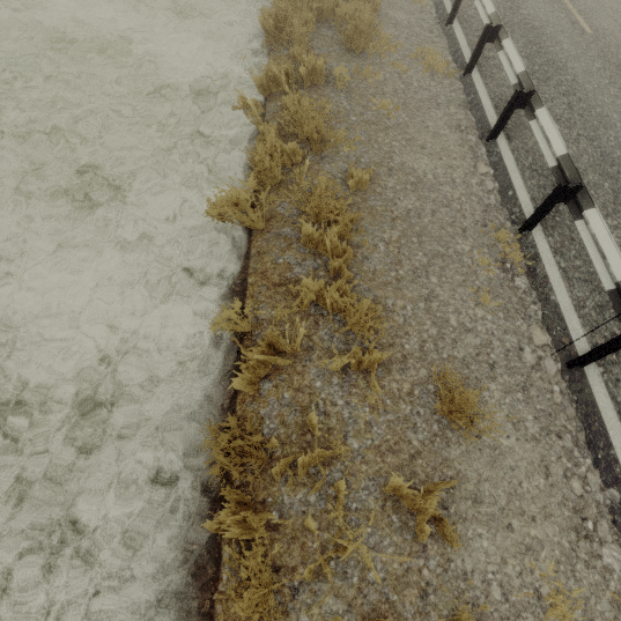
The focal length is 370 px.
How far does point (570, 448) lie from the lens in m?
3.53

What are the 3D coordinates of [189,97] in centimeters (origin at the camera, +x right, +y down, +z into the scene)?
(-199, -352, 632)

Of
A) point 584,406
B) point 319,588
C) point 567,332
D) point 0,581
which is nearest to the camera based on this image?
point 319,588

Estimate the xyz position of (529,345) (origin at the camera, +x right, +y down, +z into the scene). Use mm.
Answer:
(2535, 403, 4117)

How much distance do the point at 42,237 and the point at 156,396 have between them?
2.56 meters

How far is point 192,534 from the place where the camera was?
10.3ft

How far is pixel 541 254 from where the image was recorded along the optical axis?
471 cm

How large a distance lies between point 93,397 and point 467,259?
4.54 metres

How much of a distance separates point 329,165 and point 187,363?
129 inches

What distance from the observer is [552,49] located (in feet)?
25.8

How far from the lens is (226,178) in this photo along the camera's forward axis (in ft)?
17.7

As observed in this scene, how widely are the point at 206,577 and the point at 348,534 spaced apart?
1.18m

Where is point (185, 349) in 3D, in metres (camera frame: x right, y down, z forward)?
(-1.33, 0.42, 4.07)

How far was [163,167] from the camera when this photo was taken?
5.46 meters

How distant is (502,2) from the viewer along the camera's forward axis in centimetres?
885

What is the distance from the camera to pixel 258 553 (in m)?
2.63

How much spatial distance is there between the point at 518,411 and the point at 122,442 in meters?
3.93

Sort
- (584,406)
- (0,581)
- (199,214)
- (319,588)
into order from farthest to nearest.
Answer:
(199,214) → (584,406) → (0,581) → (319,588)

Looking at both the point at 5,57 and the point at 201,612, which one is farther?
the point at 5,57

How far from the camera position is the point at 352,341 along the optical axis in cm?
387

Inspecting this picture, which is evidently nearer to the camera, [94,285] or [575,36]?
[94,285]

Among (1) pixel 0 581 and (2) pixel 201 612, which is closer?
(2) pixel 201 612

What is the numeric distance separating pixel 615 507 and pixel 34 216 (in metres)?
7.11
